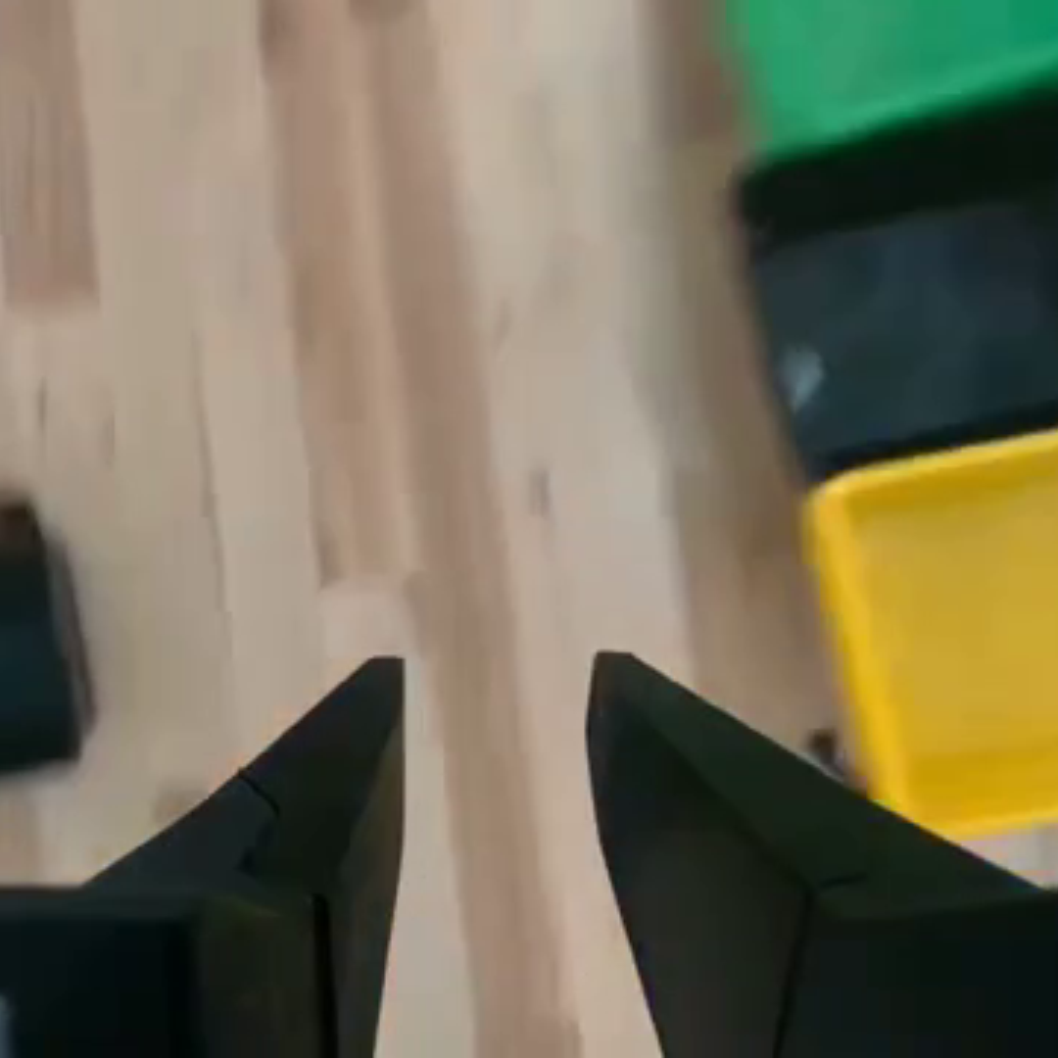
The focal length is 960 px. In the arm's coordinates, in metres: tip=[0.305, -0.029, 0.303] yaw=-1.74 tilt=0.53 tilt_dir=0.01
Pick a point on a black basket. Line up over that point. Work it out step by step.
Black basket: at (1006, 289)
Spot straight below the gripper: (510, 690)
Gap right in the image ≈ 0.190 m
Gap up in the image ≈ 0.149 m
Image right, in the arm's axes = (cos(yaw), sin(yaw)) = (cos(-1.74), sin(-1.74)) = (-0.168, -0.986)
Image up, in the arm's axes = (-sin(yaw), cos(yaw)) = (0.986, -0.168)
Move = gap right × image right + gap up × image up = 0.190 × (-0.168, -0.986) + 0.149 × (0.986, -0.168) = (0.115, -0.212) m
Target = tip + move = (0.305, -0.029) + (0.115, -0.212) = (0.420, -0.241) m
Distance to move = √(0.115² + (-0.212)²) = 0.241 m
Lined up already (within 0.02 m)? 0.241 ≥ 0.02, so no
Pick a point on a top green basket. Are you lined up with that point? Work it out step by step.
Top green basket: at (856, 63)
Spot straight below the gripper: (510, 690)
Gap right in the image ≈ 0.137 m
Gap up in the image ≈ 0.237 m
Image right, in the arm's axes = (cos(yaw), sin(yaw)) = (cos(-1.74), sin(-1.74)) = (-0.168, -0.986)
Image up, in the arm's axes = (-sin(yaw), cos(yaw)) = (0.986, -0.168)
Move = gap right × image right + gap up × image up = 0.137 × (-0.168, -0.986) + 0.237 × (0.986, -0.168) = (0.211, -0.175) m
Target = tip + move = (0.305, -0.029) + (0.211, -0.175) = (0.516, -0.204) m
Distance to move = √(0.211² + (-0.175)²) = 0.274 m
Lined up (within 0.02 m)? 0.274 ≥ 0.02, so no
